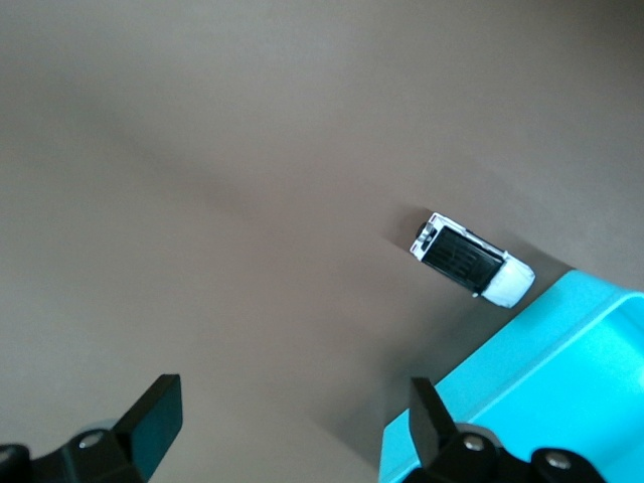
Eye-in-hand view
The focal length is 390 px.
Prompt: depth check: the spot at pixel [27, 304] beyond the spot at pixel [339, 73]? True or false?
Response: true

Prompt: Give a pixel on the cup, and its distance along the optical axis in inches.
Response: I can't spot any cup.

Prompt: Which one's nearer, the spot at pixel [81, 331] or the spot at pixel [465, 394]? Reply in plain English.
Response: Looking at the spot at pixel [81, 331] and the spot at pixel [465, 394], the camera sits closer to the spot at pixel [465, 394].

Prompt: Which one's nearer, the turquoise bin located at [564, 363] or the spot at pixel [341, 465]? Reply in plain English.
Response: Between the turquoise bin located at [564, 363] and the spot at pixel [341, 465], the one that comes first in depth is the turquoise bin located at [564, 363].

